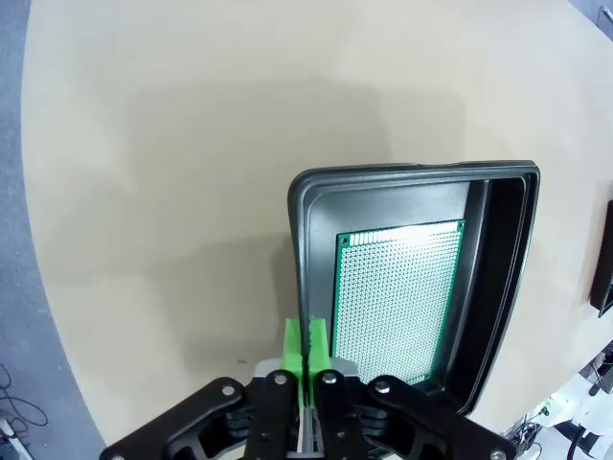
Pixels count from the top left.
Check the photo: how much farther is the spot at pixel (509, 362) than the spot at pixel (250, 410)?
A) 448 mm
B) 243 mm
B
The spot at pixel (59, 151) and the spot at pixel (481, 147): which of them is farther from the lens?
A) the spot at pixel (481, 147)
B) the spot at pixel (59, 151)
A
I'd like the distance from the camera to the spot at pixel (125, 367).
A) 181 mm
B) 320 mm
A
